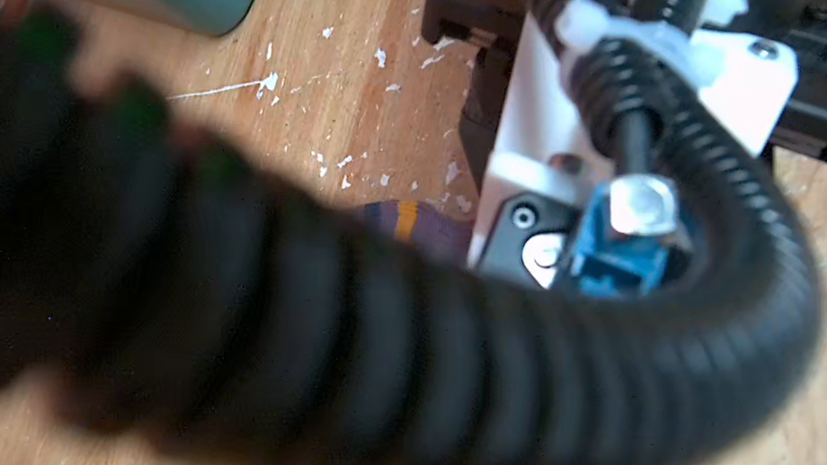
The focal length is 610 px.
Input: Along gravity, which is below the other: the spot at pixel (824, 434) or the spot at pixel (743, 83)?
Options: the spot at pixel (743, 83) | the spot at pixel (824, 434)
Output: the spot at pixel (824, 434)
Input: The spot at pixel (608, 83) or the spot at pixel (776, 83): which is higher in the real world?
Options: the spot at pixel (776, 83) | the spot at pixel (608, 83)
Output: the spot at pixel (608, 83)
